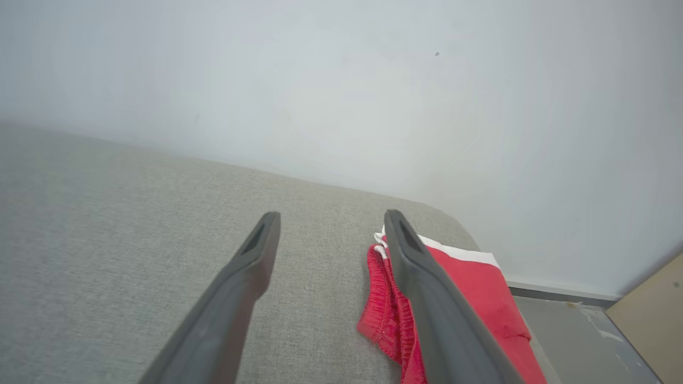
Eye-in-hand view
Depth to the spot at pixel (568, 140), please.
48.9 centimeters
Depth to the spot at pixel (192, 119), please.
47.3 centimeters
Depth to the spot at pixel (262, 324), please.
18.8 centimeters
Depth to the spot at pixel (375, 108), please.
46.5 centimeters
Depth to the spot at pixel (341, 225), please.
30.3 centimeters
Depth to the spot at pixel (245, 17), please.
38.9 centimeters
